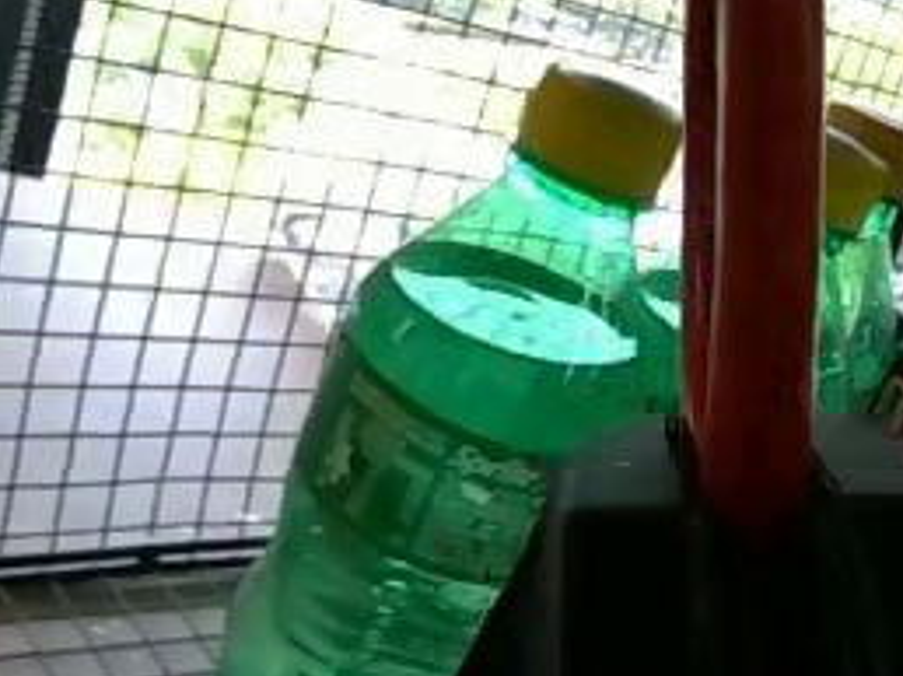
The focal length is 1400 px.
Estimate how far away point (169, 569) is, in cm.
35.6
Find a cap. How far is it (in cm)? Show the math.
Location: (596, 131)
Edges: (575, 180), (624, 82)
Size in the image = √((624 − 575)² + (180 − 82)²) = 110 px
Real size ≈ 1.9 cm
Depth = focal length × real size ÷ size in the image = 1400 × 1.9 ÷ 110 = 24.2 cm
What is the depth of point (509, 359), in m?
0.254
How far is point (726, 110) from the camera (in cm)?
7.6
